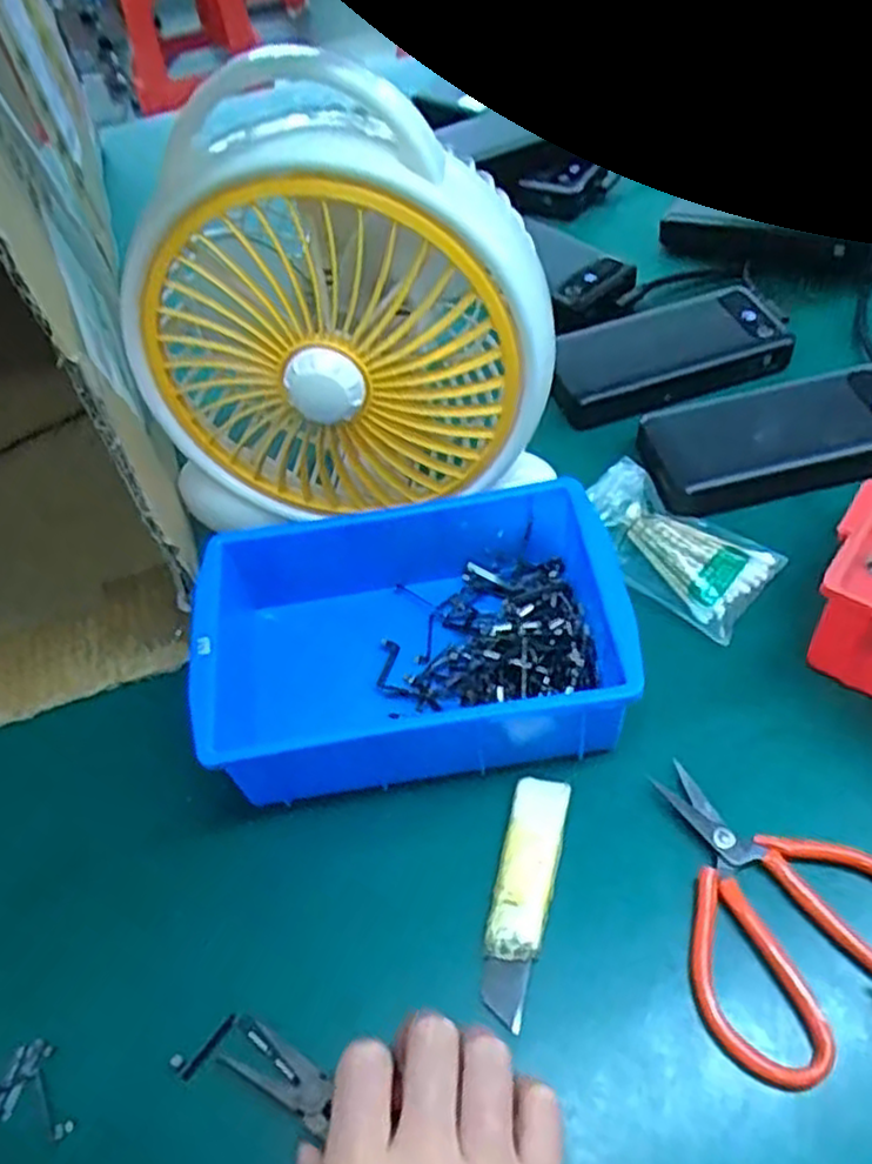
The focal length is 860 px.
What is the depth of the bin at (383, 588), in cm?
42.4
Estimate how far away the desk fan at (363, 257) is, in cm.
43.1
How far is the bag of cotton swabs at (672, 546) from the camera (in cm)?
47.4
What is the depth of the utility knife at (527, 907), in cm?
37.7
